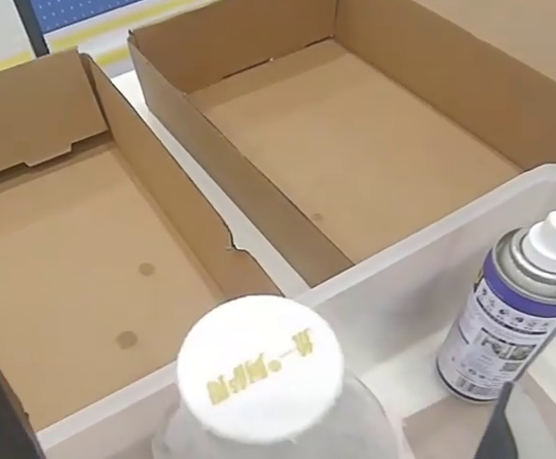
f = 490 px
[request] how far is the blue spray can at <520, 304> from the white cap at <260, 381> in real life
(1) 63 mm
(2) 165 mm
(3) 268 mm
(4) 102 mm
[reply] 2
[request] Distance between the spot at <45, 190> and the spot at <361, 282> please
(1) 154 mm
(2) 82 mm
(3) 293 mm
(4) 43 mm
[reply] 3
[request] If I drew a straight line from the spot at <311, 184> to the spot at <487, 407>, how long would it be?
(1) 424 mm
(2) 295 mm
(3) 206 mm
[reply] 3
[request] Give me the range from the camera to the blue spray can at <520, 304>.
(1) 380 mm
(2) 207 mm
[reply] 2
